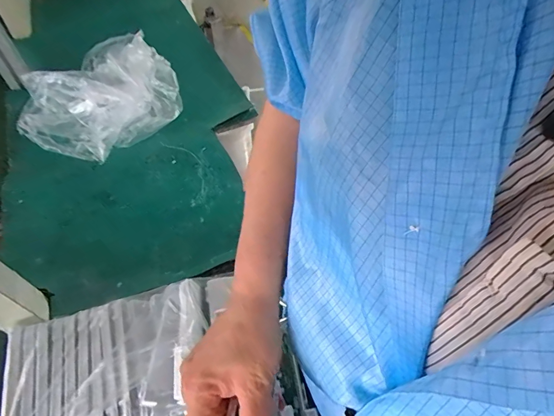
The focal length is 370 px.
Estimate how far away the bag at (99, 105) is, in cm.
71.3
